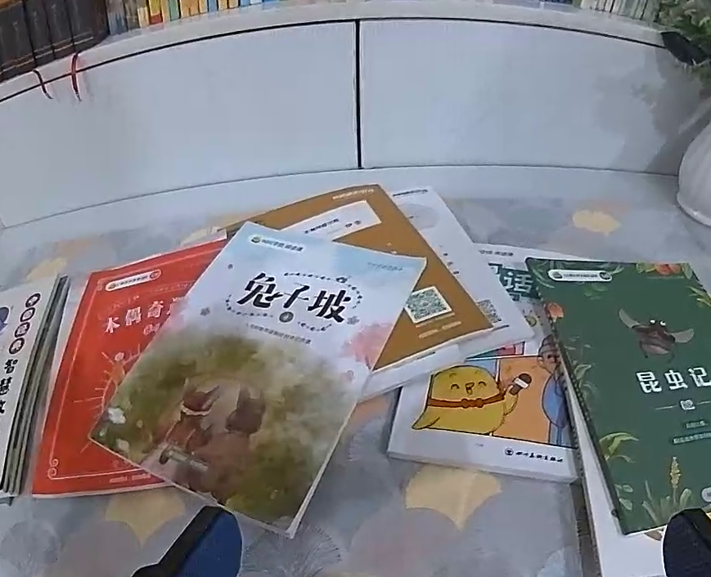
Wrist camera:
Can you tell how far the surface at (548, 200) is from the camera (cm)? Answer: 48.6 centimetres.
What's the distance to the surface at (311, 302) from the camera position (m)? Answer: 0.360 metres.
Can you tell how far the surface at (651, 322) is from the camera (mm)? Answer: 332 millimetres.
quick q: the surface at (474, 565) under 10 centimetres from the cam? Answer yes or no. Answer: No.
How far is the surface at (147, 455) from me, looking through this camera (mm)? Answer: 282 millimetres.
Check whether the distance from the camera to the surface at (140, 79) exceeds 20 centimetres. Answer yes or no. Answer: Yes.
